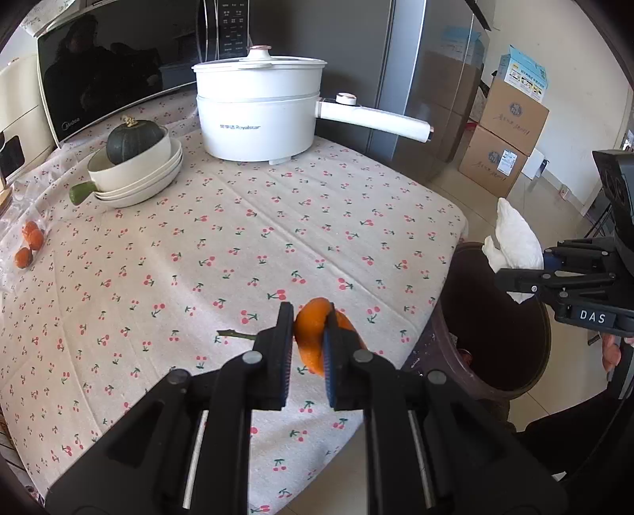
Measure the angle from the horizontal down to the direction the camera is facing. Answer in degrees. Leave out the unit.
49
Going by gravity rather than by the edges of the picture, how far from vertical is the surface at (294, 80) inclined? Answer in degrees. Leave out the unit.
6
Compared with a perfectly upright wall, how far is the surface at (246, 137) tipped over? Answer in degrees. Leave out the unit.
3
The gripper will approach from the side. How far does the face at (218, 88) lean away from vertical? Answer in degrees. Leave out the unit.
2
